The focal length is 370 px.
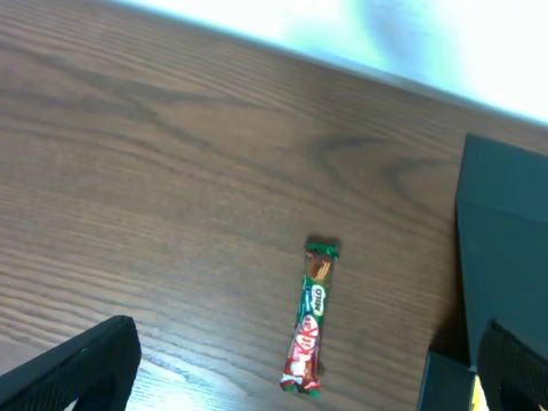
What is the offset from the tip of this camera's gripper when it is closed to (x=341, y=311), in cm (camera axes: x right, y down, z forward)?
(6.2, 7.4, 27.7)

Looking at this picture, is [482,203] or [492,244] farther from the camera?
[482,203]

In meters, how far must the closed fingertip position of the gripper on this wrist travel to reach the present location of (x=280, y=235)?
0.289

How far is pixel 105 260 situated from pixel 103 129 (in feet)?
0.445

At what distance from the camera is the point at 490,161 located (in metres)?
0.401

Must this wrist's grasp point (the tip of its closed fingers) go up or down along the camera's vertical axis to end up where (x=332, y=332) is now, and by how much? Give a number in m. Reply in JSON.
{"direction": "down", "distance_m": 0.094}

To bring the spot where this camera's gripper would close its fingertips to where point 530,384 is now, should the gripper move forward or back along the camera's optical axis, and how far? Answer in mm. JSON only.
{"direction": "back", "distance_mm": 25}

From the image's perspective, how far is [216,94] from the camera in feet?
1.342

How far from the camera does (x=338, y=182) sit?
395 millimetres

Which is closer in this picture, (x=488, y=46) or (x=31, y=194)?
(x=488, y=46)

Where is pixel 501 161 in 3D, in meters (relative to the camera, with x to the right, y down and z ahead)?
(0.260, -0.050, 0.401)

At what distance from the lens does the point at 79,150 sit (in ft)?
1.297

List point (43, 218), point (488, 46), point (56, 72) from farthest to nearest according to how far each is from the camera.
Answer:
point (56, 72) > point (43, 218) > point (488, 46)

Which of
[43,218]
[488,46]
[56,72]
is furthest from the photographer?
[56,72]

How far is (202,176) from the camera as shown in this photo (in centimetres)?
39.3

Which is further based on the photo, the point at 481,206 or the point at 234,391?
the point at 481,206

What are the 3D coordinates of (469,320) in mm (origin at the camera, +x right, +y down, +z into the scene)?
(171, 100, 309)

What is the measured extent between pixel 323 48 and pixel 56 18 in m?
0.293

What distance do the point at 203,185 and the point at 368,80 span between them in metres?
0.219

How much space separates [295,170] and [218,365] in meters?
0.209

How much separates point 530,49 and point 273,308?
0.359m

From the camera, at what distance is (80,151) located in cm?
39.5

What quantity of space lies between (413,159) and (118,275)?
0.331 m

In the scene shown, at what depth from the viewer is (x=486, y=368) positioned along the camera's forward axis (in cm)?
8.6

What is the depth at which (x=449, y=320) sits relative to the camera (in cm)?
37.2

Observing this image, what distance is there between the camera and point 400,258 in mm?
382

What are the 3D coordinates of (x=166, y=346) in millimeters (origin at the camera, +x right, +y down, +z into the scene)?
(-103, 135, 364)
